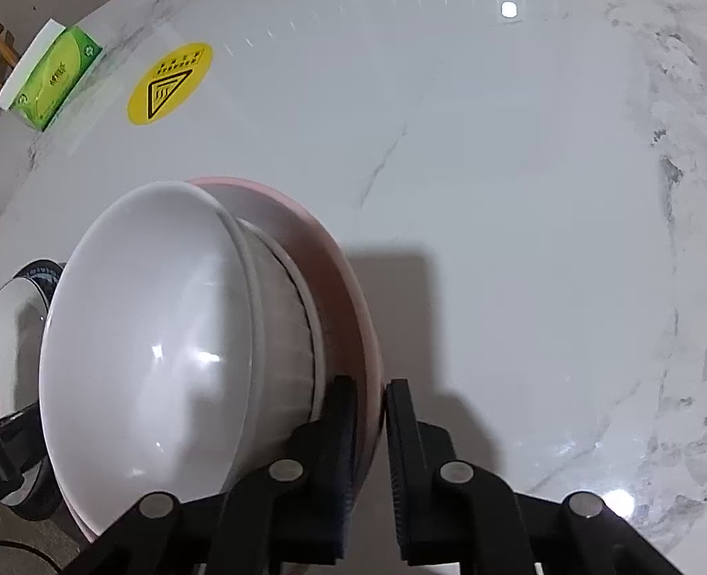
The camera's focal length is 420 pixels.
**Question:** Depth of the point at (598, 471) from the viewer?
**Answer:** 144 millimetres

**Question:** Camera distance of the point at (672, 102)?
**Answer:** 176 millimetres

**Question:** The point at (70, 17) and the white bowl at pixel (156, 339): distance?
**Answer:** 1310 millimetres

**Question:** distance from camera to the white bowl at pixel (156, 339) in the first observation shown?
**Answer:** 158 millimetres

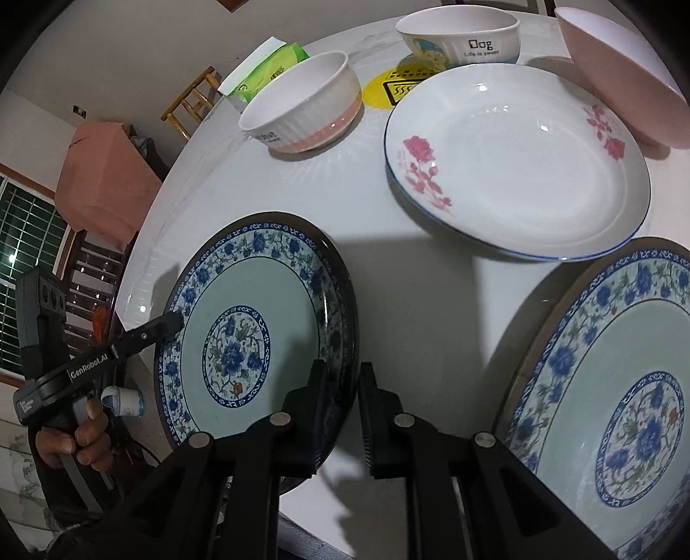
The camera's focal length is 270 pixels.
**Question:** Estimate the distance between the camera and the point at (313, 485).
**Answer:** 133 millimetres

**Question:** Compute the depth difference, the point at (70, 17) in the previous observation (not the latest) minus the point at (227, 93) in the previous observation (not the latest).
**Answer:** 556 millimetres

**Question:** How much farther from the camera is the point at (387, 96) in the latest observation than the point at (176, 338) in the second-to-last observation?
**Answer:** 36 millimetres

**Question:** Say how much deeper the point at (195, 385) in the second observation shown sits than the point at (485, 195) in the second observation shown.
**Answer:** 53 millimetres

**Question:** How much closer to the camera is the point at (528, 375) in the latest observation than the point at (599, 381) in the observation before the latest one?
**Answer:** 73 millimetres

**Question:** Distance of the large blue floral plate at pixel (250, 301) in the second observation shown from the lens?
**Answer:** 180 millimetres

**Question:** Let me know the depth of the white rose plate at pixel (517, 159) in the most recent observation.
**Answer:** 121 millimetres

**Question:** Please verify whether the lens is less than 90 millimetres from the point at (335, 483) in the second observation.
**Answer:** nope

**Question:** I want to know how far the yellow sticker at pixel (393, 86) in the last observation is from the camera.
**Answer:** 200 millimetres

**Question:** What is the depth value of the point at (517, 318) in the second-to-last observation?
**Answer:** 175 millimetres

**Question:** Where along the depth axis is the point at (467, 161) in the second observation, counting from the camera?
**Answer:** 137 millimetres

